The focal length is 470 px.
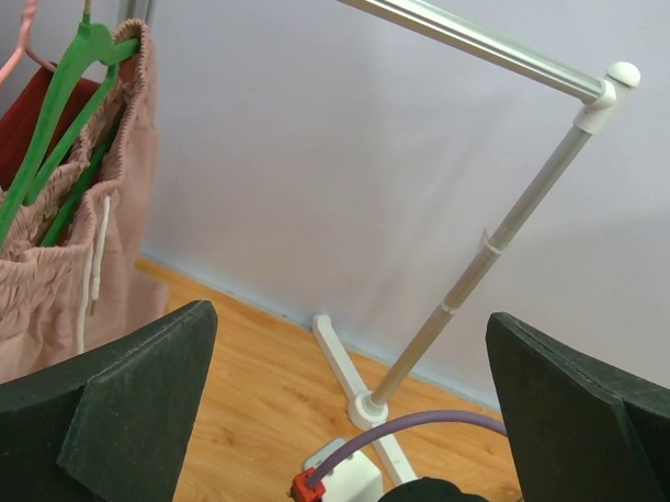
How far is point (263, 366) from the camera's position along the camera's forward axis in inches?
28.67

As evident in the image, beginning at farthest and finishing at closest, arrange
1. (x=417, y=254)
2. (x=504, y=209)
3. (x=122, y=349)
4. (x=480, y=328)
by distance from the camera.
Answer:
(x=480, y=328)
(x=417, y=254)
(x=504, y=209)
(x=122, y=349)

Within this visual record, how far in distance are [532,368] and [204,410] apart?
599 mm

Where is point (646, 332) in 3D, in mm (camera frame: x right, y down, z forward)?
(512, 134, 752)

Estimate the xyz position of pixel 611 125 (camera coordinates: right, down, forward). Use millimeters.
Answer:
(359, -163, 601)

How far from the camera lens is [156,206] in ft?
2.51

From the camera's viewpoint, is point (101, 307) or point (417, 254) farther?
point (417, 254)

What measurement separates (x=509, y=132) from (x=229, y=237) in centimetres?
45.1

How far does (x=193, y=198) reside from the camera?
74.5 centimetres

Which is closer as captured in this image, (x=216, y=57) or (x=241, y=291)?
(x=216, y=57)

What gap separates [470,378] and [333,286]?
12.32 inches

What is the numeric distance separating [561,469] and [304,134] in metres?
0.61

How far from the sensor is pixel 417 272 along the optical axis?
0.76 m

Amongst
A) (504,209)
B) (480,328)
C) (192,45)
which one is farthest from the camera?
(480,328)

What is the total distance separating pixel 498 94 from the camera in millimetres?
600

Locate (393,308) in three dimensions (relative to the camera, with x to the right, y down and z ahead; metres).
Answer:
(0.099, 0.098, 0.803)

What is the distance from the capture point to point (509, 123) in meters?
0.62

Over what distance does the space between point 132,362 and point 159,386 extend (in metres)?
0.02

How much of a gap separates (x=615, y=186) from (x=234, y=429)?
61.6cm

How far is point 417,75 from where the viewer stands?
1.974 ft

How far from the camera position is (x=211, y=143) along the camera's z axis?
691 millimetres

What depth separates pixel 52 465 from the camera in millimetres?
72
